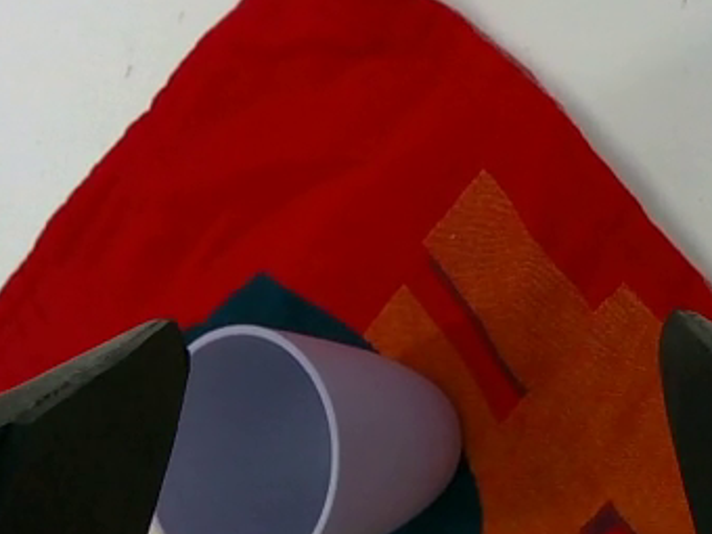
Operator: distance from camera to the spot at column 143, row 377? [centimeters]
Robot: 13.4 cm.
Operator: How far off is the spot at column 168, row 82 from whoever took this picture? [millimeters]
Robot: 431 mm.
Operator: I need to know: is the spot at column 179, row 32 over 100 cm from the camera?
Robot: No.
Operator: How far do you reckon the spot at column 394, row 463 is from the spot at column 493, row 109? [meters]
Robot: 0.149 m.
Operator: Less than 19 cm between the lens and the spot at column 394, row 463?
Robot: No.
